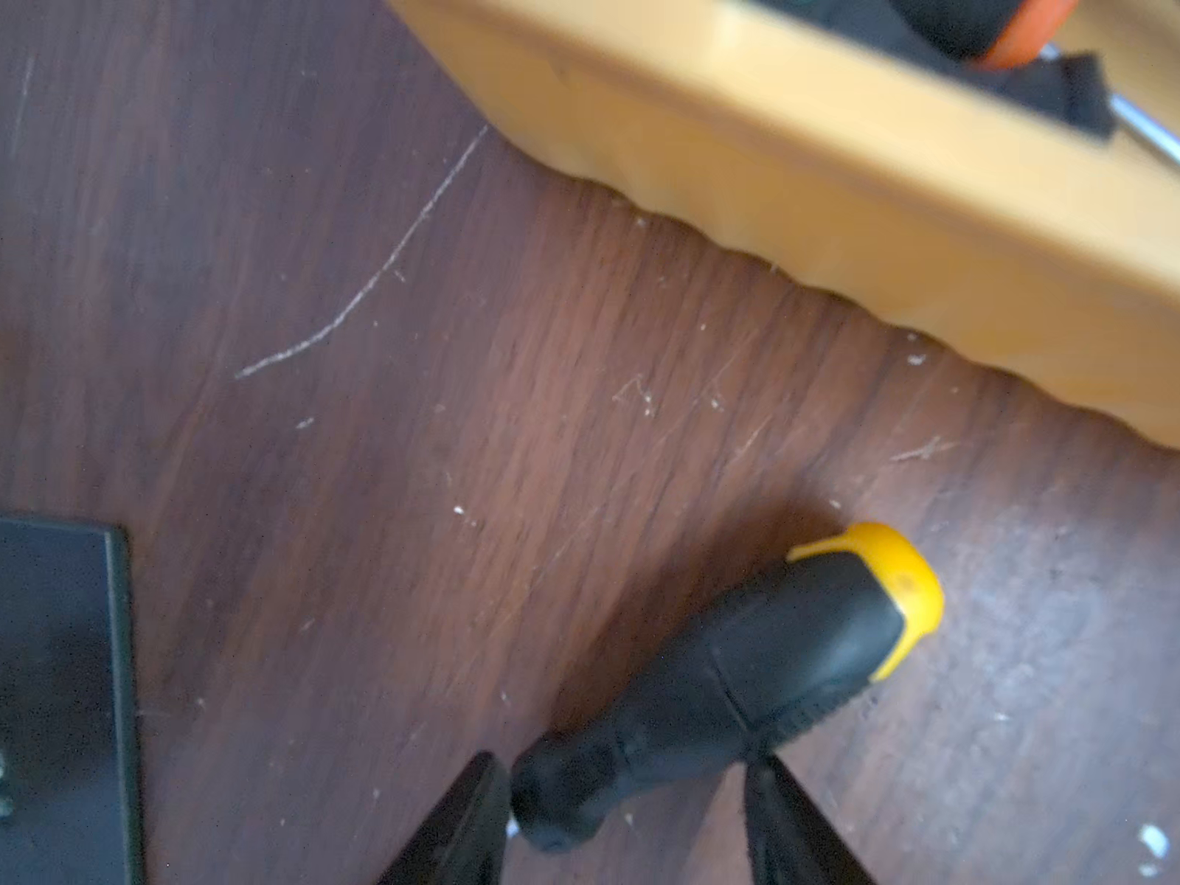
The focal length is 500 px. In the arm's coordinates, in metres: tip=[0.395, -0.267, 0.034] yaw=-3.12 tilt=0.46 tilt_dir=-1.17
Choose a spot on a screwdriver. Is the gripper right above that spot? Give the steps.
Screwdriver: at (776, 661)
Where the gripper would land: (619, 760)
Offset right in the image ≈ 0.027 m
Offset up in the image ≈ 0.022 m
Image right, in the arm's axes = (cos(yaw), sin(yaw)) = (cos(-3.12), sin(-3.12)) = (-1.000, -0.022)
Image up, in the arm's axes = (-sin(yaw), cos(yaw)) = (0.022, -1.000)
Move = offset right * image right + offset up * image up = 0.027 * (-1.000, -0.022) + 0.022 * (0.022, -1.000) = (-0.027, -0.023) m
New position = tip + move = (0.395, -0.267) + (-0.027, -0.023) = (0.368, -0.290) m
Length of the move = sqrt((-0.027)^2 + (-0.023)^2) = 0.035 m
Lined up (within 0.02 m)? 0.035 >= 0.02, so no
